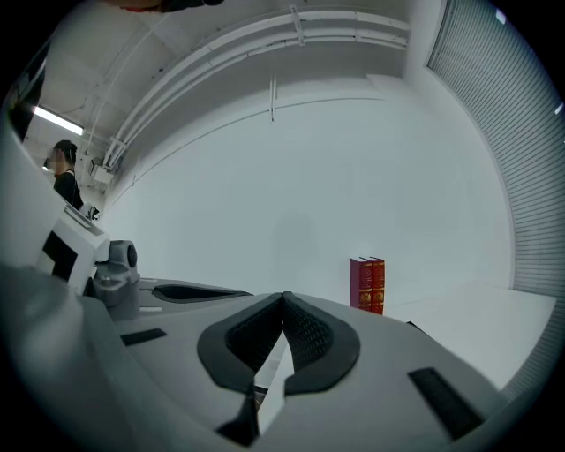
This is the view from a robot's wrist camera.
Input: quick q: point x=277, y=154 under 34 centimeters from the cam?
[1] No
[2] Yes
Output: 1
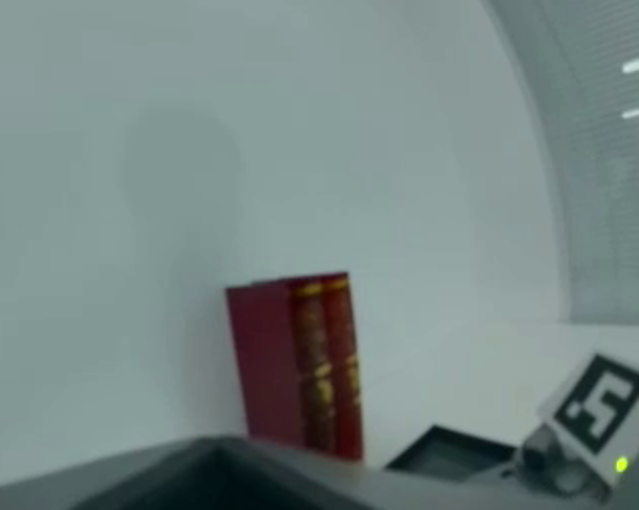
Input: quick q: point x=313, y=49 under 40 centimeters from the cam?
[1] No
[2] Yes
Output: 1
